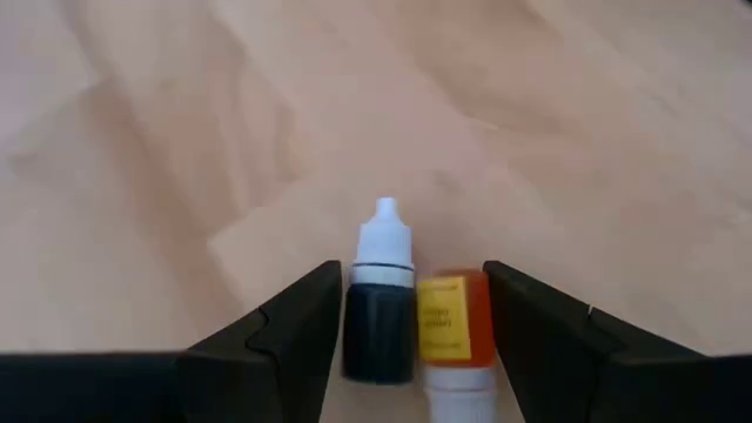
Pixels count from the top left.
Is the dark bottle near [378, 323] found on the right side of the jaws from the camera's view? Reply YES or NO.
NO
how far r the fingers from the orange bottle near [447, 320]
19 millimeters from the fingertips.
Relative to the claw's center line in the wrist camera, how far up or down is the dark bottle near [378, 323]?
The dark bottle near [378, 323] is 2 millimeters down.
